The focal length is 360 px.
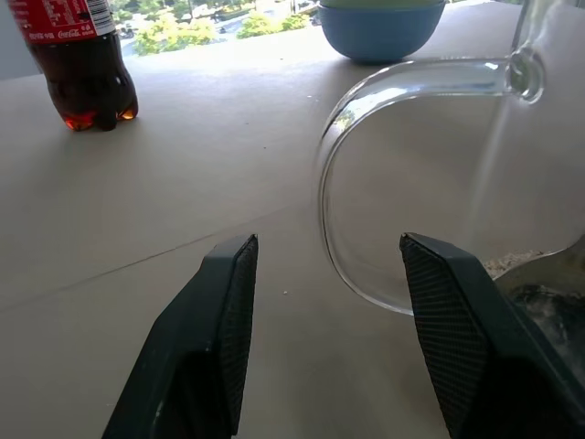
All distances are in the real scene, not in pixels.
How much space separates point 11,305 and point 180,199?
0.09 meters

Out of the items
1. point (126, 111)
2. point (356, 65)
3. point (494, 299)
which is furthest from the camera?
point (356, 65)

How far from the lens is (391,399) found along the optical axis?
3.87 inches

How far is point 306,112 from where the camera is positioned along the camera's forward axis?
286 millimetres

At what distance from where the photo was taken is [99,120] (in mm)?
278

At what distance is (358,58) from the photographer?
372 mm

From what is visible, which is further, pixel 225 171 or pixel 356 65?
pixel 356 65

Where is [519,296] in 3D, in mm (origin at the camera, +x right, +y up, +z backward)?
(75, -25, -119)

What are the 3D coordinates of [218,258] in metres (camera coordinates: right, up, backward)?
(-0.016, -0.008, -0.078)

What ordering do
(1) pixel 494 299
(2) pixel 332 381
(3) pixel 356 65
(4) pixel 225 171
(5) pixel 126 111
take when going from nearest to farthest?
(1) pixel 494 299 < (2) pixel 332 381 < (4) pixel 225 171 < (5) pixel 126 111 < (3) pixel 356 65

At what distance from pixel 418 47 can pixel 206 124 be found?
0.758 ft

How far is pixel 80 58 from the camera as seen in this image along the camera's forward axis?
24.6 centimetres

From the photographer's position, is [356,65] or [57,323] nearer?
[57,323]

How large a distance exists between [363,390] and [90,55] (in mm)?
272

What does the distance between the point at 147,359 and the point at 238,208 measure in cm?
12.7

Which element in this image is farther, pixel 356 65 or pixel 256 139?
pixel 356 65

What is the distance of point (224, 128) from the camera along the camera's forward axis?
27.0 cm

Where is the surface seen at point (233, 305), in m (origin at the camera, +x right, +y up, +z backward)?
(-0.012, -0.016, -0.069)

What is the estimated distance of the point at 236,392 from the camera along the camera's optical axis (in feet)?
0.23

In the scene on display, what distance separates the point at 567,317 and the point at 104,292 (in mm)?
160

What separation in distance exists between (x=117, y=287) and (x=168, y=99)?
0.24 meters

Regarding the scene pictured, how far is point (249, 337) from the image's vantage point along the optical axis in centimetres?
9.2

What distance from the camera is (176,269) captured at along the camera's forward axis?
0.493 ft
